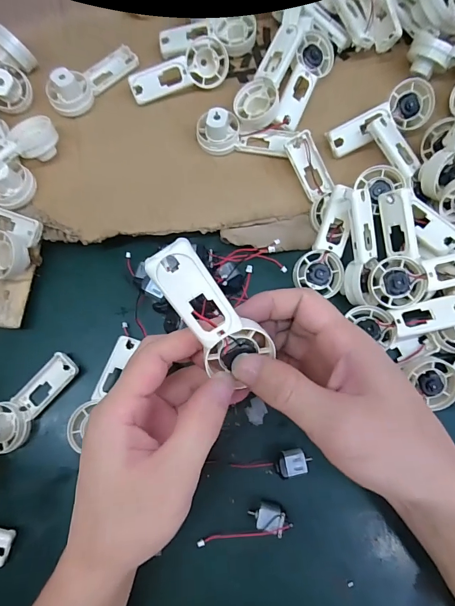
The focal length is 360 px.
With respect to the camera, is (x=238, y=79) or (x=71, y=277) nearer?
(x=71, y=277)

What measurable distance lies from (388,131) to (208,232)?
0.568ft

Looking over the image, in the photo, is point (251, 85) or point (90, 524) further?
point (251, 85)

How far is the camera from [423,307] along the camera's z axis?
0.914ft

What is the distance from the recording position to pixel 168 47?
350 mm

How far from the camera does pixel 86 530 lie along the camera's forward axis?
0.574 feet

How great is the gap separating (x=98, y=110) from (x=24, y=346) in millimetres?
231

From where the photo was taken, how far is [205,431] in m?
0.183

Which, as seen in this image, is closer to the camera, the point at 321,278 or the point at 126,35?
the point at 321,278

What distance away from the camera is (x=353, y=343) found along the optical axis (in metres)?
0.186

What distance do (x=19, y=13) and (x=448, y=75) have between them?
0.435 m

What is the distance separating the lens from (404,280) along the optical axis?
274 millimetres

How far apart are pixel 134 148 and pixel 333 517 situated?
356 millimetres

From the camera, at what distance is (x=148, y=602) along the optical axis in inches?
10.40

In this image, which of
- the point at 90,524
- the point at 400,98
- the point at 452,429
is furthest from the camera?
the point at 400,98

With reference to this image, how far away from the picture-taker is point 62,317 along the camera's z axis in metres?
0.322

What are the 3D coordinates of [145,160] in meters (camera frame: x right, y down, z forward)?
(-0.076, -0.131, 0.332)

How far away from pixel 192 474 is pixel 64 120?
0.332 m

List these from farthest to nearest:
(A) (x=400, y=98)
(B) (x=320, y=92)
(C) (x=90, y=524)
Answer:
1. (B) (x=320, y=92)
2. (A) (x=400, y=98)
3. (C) (x=90, y=524)

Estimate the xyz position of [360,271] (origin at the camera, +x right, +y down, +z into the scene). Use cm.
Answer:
(10.5, -2.5, 28.5)

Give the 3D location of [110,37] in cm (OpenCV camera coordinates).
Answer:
(-12.1, -27.5, 37.4)

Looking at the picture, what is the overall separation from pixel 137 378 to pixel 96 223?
0.584 ft

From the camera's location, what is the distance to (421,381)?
275 millimetres
